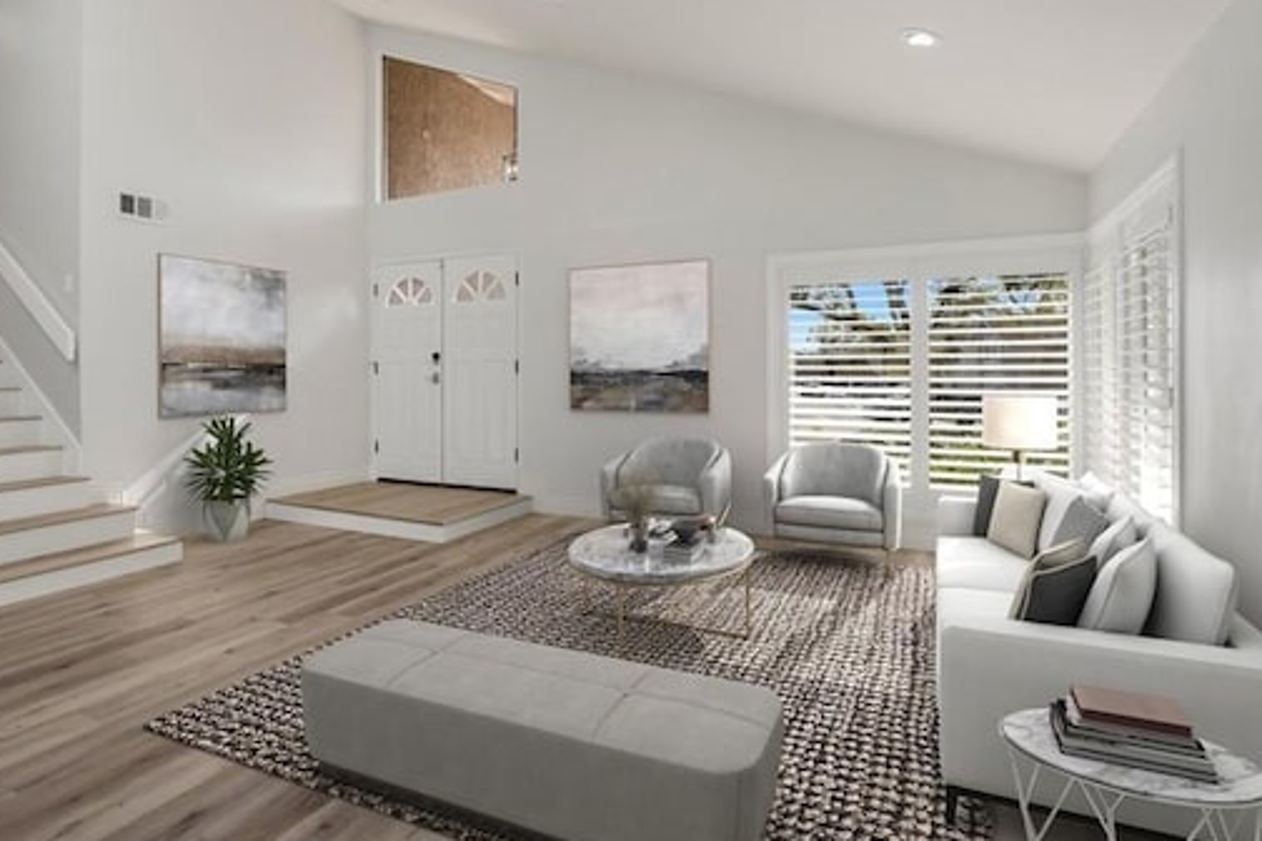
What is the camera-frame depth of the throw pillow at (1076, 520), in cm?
320.1
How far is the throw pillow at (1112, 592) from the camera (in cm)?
235.2
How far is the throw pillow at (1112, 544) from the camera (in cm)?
268.9
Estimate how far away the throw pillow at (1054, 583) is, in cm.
245.1
